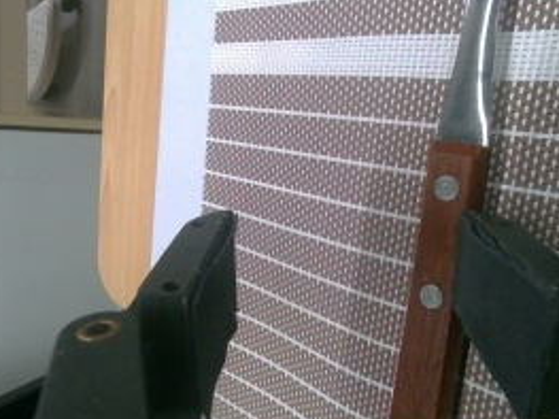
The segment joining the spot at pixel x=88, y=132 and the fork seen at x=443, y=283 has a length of 119.8 cm.
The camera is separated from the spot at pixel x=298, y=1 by 14.9 cm.
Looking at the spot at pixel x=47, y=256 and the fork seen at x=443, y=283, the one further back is the spot at pixel x=47, y=256.
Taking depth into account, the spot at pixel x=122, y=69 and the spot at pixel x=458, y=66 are 20.8 cm apart.
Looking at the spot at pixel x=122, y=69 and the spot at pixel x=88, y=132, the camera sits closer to the spot at pixel x=122, y=69.
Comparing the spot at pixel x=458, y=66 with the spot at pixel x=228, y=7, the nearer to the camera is the spot at pixel x=458, y=66.
